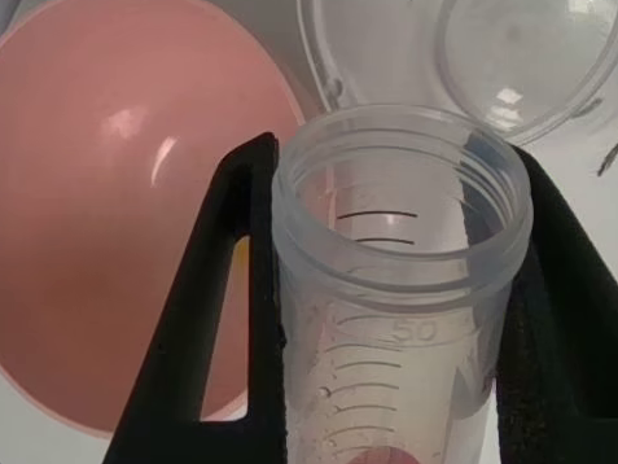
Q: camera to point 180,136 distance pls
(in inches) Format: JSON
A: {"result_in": 13.1}
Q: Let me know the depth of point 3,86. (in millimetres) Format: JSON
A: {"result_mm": 297}
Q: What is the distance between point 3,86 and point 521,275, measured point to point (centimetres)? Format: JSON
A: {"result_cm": 24.5}
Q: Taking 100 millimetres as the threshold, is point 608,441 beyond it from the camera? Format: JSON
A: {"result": false}
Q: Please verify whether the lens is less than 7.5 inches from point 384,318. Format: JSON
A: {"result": true}
